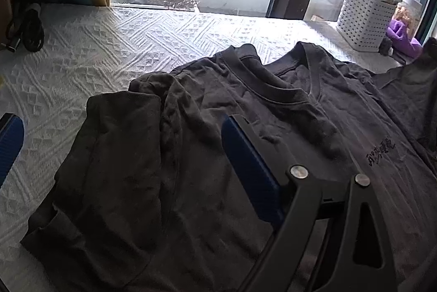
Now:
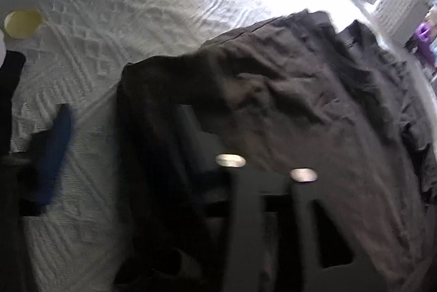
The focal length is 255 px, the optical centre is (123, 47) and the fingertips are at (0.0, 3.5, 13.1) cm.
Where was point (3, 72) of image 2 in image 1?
out of view
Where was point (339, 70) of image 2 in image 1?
[263, 97]
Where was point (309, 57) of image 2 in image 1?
[229, 89]
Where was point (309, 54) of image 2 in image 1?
[229, 86]
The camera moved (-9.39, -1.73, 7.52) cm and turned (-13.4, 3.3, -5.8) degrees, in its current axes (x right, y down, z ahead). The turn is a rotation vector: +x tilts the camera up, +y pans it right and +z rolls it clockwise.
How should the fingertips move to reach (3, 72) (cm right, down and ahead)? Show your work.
In image 1: out of view, so can't triangulate
Depth ≈ 14.3 cm
Right of the camera ≈ -7.3 cm
Down from the camera ≈ 1.5 cm
From the fingertips = (right, down, depth) − fingertips = (-7.3, 1.5, 14.3) − (0.0, 3.5, 13.1) = (-7.3, -2.0, 1.2) cm
Between the fingers? no
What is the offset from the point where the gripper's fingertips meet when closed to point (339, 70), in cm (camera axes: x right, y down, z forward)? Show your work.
In image 1: (263, 97)
Lens distortion: too large to triangulate
Depth ≈ 20.5 cm
Right of the camera ≈ 23.9 cm
Down from the camera ≈ 2.6 cm
From the fingertips = (right, down, depth) − fingertips = (23.9, 2.6, 20.5) − (0.0, 3.5, 13.1) = (23.9, -0.9, 7.4) cm
Between the fingers? no
